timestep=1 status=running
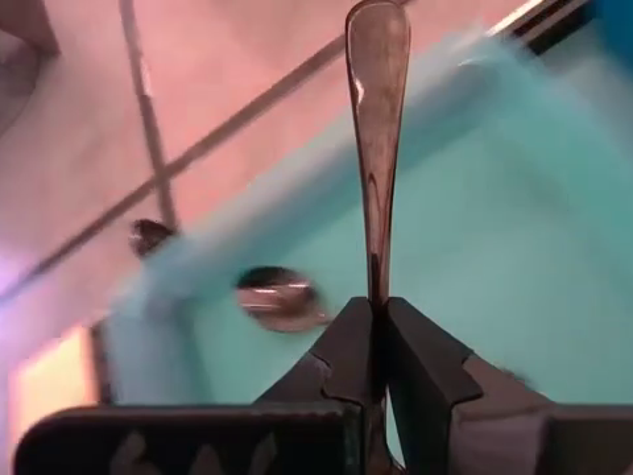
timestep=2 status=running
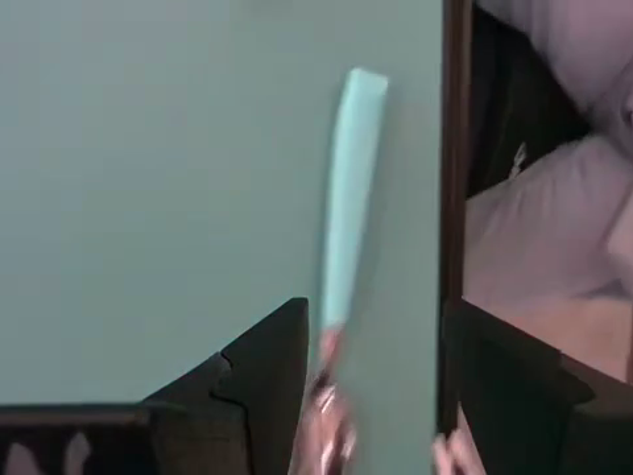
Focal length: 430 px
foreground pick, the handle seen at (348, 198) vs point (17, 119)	Point (17, 119)
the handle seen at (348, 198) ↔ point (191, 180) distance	7 cm
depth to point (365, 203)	20 cm
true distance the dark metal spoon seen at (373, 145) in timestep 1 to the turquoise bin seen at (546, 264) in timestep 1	16 cm
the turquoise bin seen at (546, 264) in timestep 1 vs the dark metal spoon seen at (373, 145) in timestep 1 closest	The dark metal spoon
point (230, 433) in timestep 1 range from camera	4 cm
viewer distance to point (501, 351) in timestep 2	7 cm
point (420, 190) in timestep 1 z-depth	26 cm
